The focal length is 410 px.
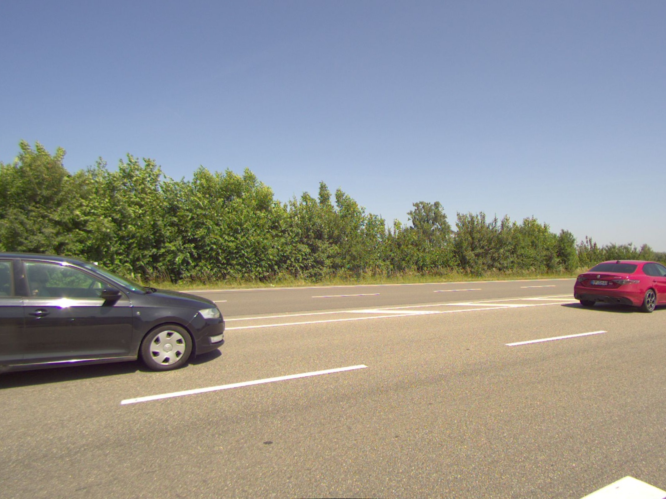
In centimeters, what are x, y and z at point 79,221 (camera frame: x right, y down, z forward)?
(-1131, -122, 1854)

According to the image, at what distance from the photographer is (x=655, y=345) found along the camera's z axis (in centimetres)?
674

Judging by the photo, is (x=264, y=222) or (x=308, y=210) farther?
(x=308, y=210)

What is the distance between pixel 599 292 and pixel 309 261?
48.1 feet

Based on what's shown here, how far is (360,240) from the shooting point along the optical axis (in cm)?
2627

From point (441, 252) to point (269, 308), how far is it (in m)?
20.7

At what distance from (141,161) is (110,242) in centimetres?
429

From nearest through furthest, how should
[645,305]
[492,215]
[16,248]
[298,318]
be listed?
[298,318] < [645,305] < [16,248] < [492,215]

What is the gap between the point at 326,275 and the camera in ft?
79.8

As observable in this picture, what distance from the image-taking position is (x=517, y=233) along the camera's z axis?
3202 centimetres

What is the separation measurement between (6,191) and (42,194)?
5.10ft

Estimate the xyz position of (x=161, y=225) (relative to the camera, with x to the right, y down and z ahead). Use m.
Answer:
(-8.03, -1.08, 19.38)

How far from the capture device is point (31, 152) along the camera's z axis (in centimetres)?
2002

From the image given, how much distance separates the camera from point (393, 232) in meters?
29.3

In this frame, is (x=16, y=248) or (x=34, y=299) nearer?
(x=34, y=299)

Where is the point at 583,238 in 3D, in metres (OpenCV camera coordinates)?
(26.71, -1.16, 43.17)

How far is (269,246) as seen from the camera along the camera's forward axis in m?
21.1

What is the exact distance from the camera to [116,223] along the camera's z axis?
756 inches

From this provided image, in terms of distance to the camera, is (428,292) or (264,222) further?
(264,222)

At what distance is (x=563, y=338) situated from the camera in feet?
24.0

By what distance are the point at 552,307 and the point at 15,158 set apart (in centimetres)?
2194

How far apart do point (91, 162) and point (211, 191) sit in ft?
19.9

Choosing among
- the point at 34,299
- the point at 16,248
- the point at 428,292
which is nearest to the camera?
the point at 34,299
